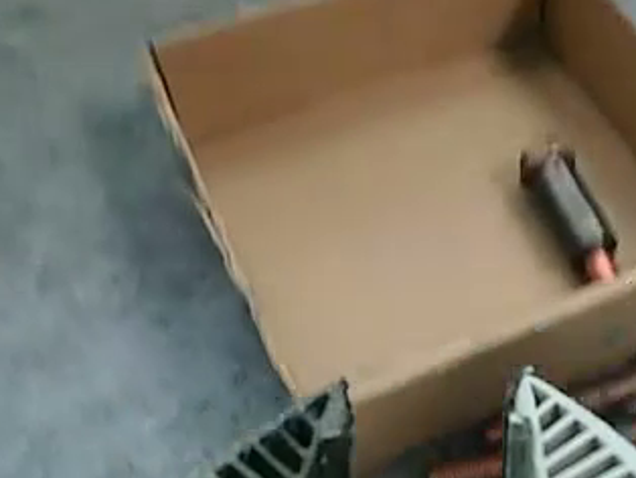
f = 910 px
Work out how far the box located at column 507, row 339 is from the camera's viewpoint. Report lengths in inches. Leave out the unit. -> 9.2
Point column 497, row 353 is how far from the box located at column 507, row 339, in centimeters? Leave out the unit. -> 0.6
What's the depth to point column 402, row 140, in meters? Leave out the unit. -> 0.344
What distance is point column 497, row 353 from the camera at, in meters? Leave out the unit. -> 0.237
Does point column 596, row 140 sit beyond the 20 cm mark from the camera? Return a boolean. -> true
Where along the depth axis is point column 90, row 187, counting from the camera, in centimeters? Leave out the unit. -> 35.0
